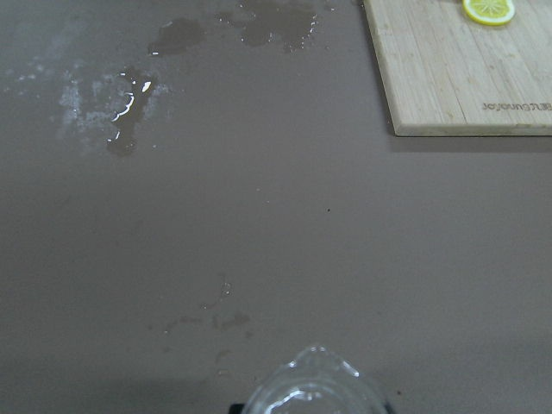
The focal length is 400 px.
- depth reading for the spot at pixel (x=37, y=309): 289 mm
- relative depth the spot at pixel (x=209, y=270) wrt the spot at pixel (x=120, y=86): -108 mm
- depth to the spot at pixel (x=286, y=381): 267 mm
